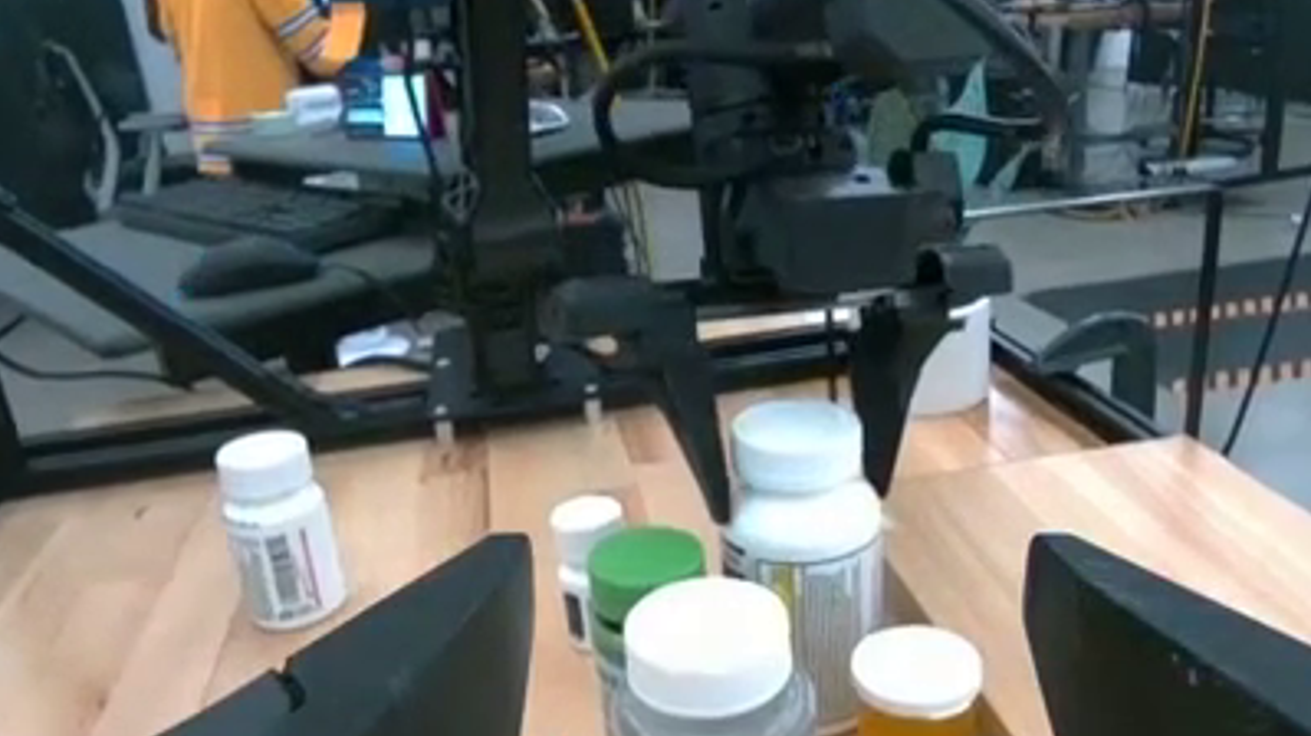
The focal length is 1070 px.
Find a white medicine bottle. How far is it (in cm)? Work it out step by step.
Location: (280, 520)
Endpoints: (256, 434), (304, 625)
Span in pixels = sqrt((304 - 256)**2 + (625 - 434)**2) = 197 px
Physical span ~ 10.1 cm
Depth = focal length * physical span / span in pixels = 1070 * 10.1 / 197 = 54.9 cm
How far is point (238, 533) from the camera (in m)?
0.528
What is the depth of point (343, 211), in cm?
105.3
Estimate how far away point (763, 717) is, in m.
0.307
